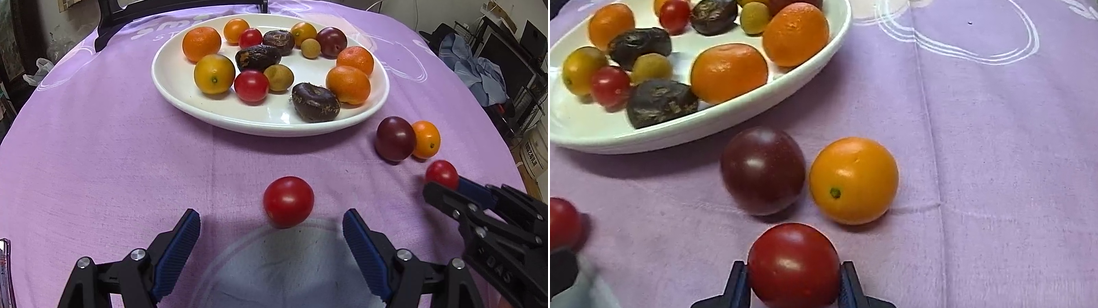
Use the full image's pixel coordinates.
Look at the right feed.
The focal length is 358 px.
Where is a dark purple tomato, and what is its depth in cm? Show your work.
Pixel: (762, 169)
Opposite edges: (749, 129), (779, 212)
Size in pixels = sqrt((779 - 749)^2 + (212 - 129)^2) = 88 px
Physical size: about 3.8 cm
Depth = focal length * physical size / size in pixels = 358 * 3.8 / 88 = 15.5 cm
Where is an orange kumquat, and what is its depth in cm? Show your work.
Pixel: (853, 180)
Opposite edges: (813, 161), (893, 201)
Size in pixels = sqrt((893 - 813)^2 + (201 - 161)^2) = 89 px
Physical size: about 3.7 cm
Depth = focal length * physical size / size in pixels = 358 * 3.7 / 89 = 14.9 cm
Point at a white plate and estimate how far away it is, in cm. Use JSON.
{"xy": [590, 141], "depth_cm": 15.6}
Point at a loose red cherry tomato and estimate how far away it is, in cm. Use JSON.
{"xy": [555, 222], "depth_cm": 14.5}
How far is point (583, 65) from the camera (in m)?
0.209
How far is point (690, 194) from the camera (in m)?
0.176
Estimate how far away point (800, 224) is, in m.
0.121
